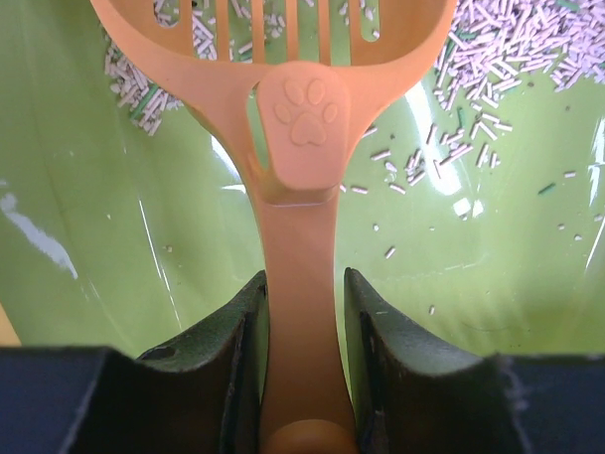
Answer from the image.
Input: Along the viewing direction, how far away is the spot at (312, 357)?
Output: 10.5 cm from the camera.
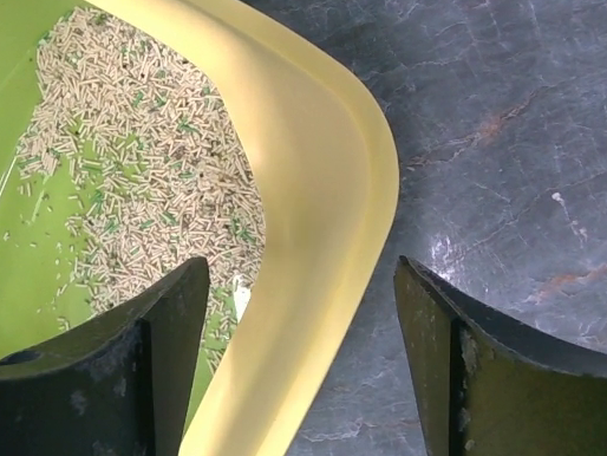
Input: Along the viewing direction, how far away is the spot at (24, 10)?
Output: 27.4 cm from the camera.
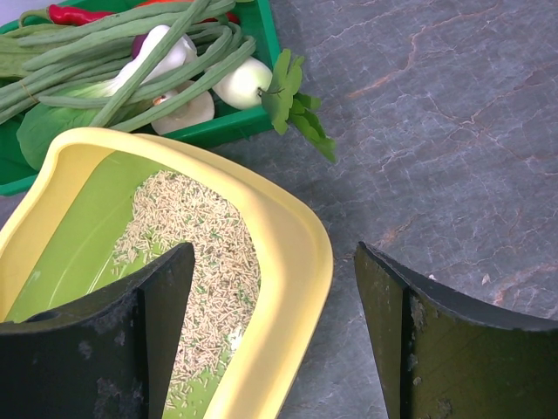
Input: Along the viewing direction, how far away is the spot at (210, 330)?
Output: 36.2 cm from the camera.
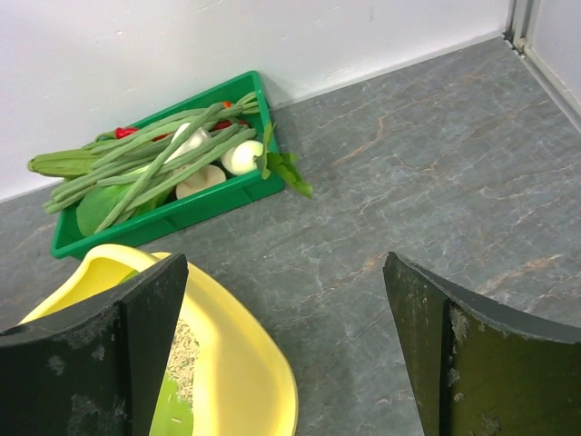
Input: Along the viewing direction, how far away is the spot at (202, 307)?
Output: 28.8 cm from the camera.
